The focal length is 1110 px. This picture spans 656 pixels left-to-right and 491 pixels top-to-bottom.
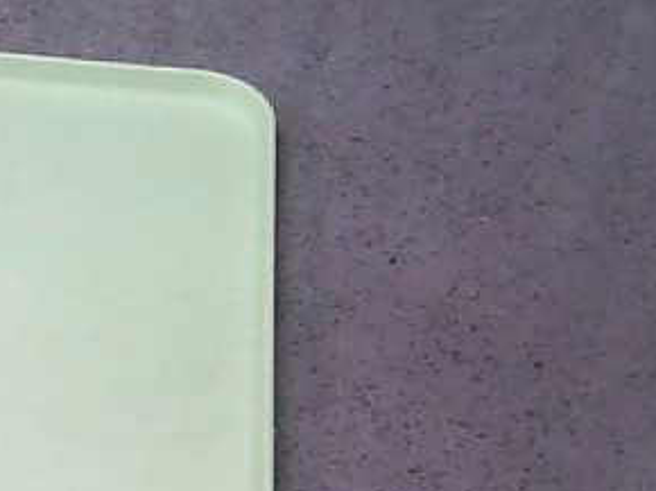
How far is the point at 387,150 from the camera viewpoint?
0.501m

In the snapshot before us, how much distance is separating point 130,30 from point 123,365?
219mm

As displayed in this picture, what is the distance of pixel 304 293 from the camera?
0.427 meters

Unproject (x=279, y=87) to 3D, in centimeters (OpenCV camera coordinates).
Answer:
(-2.3, -7.3, 52.6)

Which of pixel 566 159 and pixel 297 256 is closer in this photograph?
pixel 297 256

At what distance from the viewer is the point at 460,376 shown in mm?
409

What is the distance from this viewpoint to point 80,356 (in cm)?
38.3

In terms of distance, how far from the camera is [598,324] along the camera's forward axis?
439 mm

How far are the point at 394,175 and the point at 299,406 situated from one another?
5.46 inches

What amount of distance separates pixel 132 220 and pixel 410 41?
0.196 m

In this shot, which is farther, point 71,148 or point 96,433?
point 71,148

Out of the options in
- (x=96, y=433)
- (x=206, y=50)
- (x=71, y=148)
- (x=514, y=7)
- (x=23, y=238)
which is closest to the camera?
(x=96, y=433)

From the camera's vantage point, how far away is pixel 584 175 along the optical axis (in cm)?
50.6

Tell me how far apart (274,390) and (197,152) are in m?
0.131

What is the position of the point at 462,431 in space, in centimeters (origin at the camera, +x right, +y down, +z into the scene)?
(4.6, 6.4, 39.1)

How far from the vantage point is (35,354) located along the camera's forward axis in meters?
0.380

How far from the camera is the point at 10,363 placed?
14.78 inches

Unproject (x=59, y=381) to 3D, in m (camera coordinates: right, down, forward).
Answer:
(-0.092, 0.046, 0.373)

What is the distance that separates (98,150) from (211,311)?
0.334 ft

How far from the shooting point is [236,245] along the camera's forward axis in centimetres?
43.8

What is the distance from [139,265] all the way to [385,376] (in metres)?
0.102

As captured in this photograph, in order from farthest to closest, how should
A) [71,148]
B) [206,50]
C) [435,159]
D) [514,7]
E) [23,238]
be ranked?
1. [514,7]
2. [206,50]
3. [435,159]
4. [71,148]
5. [23,238]
